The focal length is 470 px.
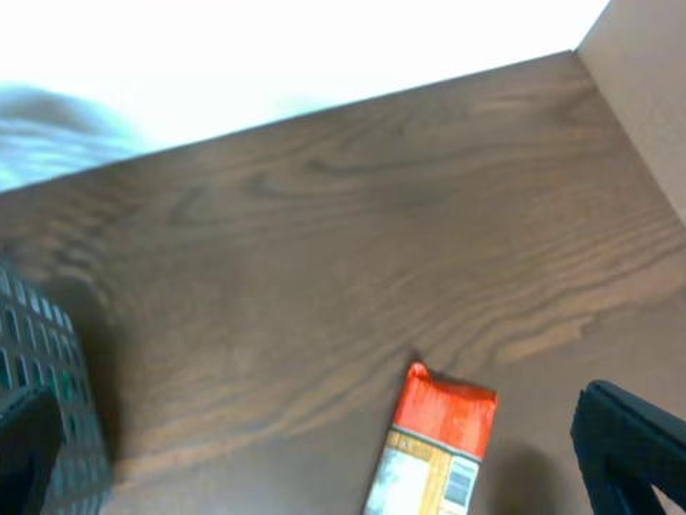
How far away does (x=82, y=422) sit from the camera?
0.38 meters

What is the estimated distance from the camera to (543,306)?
502 mm

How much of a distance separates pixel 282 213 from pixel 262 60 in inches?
6.40

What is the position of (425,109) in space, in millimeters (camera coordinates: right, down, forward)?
(102, -185, 582)

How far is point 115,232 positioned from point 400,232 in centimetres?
32.1

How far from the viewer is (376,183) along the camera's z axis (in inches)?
21.40

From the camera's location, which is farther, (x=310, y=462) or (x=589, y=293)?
(x=589, y=293)

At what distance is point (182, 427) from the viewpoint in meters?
0.44

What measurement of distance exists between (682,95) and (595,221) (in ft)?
0.50

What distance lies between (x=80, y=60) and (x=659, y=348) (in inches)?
24.83

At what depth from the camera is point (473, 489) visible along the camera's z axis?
1.436 ft

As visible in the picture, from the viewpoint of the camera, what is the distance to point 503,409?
1.522 ft

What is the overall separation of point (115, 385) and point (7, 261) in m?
0.19

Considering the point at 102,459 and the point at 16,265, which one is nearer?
the point at 102,459

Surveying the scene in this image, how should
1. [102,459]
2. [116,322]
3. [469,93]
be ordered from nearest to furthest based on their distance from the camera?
1. [102,459]
2. [116,322]
3. [469,93]

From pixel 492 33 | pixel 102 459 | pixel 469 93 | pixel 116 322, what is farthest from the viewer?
pixel 469 93

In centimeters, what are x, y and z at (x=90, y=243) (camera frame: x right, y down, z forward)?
(-28.2, -1.5, 50.3)

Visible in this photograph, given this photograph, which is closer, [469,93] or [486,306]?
[486,306]

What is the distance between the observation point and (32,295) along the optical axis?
14.35 inches

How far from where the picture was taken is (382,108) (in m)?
0.58

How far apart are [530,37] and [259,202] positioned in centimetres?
39.2

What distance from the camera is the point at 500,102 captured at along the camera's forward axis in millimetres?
591

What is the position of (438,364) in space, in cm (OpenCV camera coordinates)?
(9.6, 10.8, 47.6)
